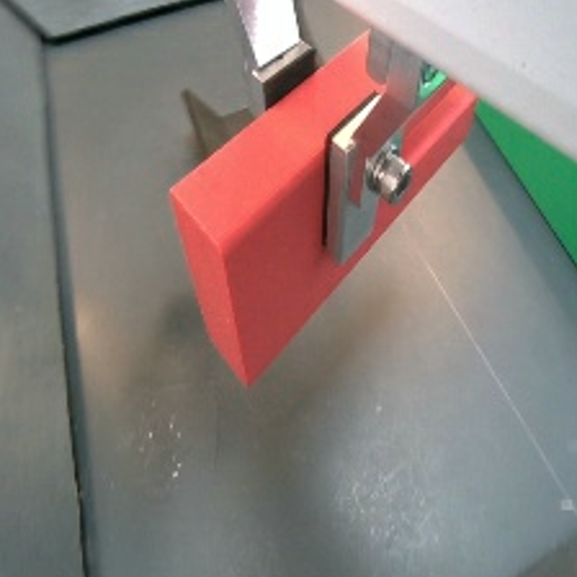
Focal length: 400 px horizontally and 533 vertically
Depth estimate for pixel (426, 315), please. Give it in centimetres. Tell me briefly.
That's 27.5 cm.
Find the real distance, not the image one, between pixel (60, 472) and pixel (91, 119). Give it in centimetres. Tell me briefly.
~25.9 cm
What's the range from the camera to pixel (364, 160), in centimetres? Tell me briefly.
Around 12.0 cm.
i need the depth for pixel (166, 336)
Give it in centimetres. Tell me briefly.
Its depth is about 27.3 cm.
